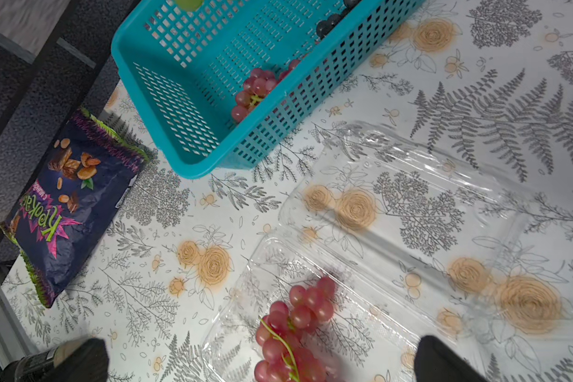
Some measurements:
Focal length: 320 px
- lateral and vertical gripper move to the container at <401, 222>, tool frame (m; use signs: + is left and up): -0.13, -0.08
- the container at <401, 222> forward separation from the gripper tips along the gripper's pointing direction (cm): 19
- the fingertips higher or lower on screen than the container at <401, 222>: lower
